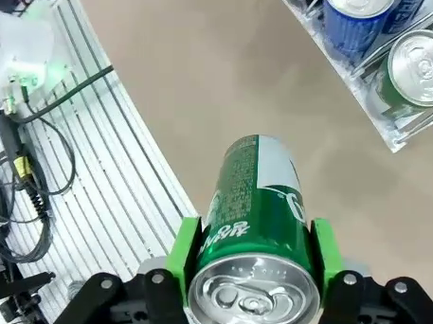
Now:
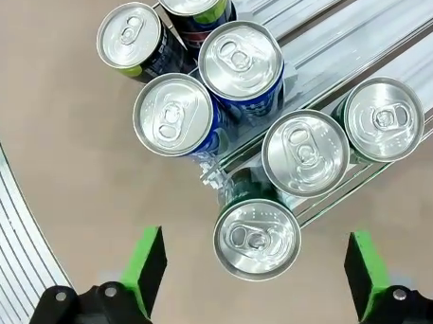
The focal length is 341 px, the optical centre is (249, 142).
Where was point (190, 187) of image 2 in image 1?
[327, 92]
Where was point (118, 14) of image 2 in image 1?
out of view
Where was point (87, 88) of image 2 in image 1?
[215, 5]
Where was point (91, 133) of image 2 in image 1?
[221, 45]
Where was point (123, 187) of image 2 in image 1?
[257, 95]
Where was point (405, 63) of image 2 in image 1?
out of view
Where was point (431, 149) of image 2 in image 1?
out of view
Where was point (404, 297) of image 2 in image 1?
on the gripper
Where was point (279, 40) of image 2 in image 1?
out of view
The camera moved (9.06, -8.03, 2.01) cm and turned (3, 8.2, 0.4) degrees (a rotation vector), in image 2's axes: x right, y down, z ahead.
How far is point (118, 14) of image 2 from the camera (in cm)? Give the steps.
Same point in image 1: out of view, so can't triangulate
Estimated depth ≈ 22.9 cm
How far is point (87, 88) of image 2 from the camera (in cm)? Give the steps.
Same point in image 1: (215, 5)
Lens distortion: too large to triangulate
Estimated depth ≈ 36.0 cm
